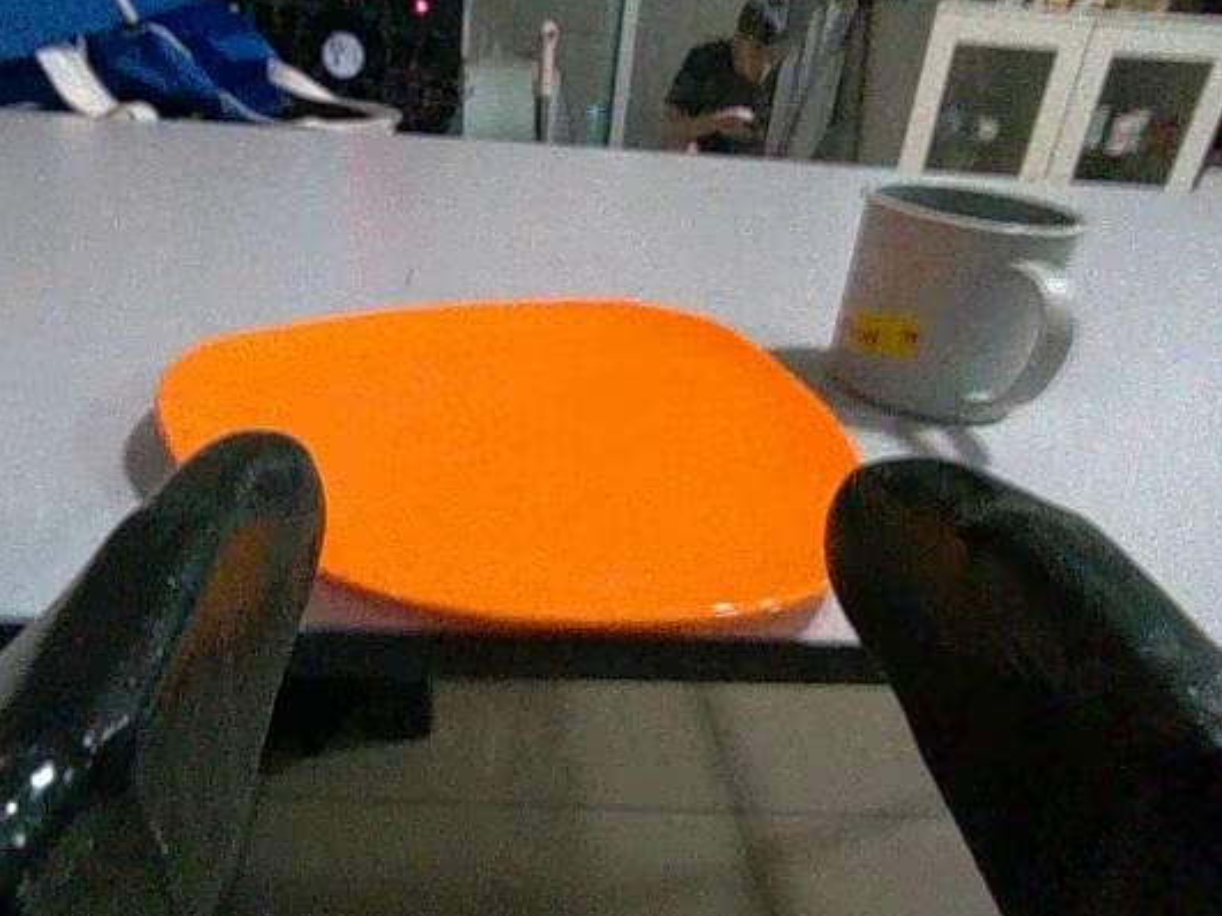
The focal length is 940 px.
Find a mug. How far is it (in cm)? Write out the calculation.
Location: (956, 325)
Edges: (848, 284), (1072, 325)
Span in pixels = √((1072 − 848)² + (325 − 284)²) = 228 px
True span ≈ 8.3 cm
Depth = focal length × true span ÷ span in pixels = 940 × 8.3 ÷ 228 = 34.2 cm
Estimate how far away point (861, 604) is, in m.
0.10
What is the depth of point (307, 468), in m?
0.10
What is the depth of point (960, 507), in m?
0.08
